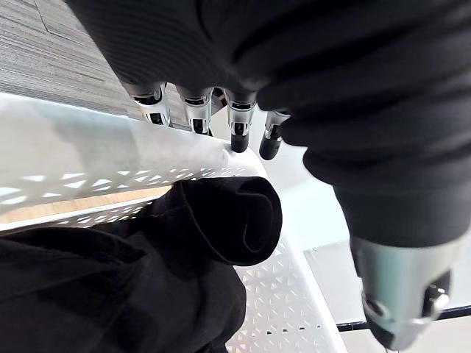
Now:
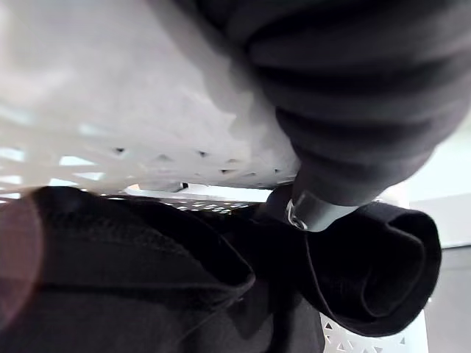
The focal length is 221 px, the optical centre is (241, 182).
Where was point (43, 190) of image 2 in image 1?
out of view
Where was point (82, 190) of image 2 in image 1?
out of view
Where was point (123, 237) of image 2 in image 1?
on the gripper
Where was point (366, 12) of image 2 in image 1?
on the gripper
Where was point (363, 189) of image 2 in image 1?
on the gripper
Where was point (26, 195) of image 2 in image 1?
out of view
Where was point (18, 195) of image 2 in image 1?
out of view
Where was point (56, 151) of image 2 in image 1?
out of view
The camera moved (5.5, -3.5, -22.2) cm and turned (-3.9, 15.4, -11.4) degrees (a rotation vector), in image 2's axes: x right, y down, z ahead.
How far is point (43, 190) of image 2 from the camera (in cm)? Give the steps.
Same point in image 1: out of view, so can't triangulate
Estimated depth ~ 6.7 cm
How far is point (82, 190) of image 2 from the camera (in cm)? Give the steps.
Same point in image 1: out of view, so can't triangulate
Estimated depth ~ 7.6 cm
